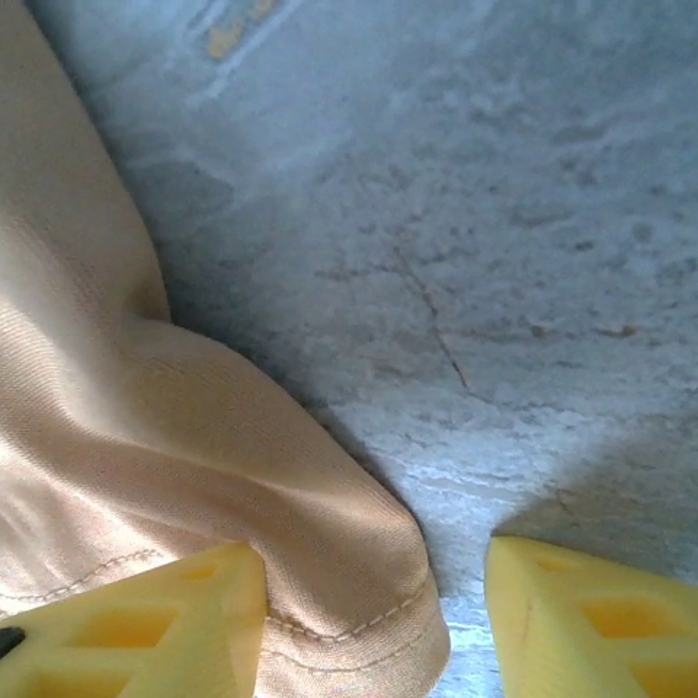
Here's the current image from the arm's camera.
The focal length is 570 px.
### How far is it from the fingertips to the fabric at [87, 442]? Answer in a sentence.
The straight-line distance between the gripper tips and the fabric is 4.9cm.

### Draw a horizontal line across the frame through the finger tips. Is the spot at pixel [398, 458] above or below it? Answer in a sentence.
In the frame, the spot at pixel [398, 458] is above the finger tips.

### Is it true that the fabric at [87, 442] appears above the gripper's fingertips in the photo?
Yes.

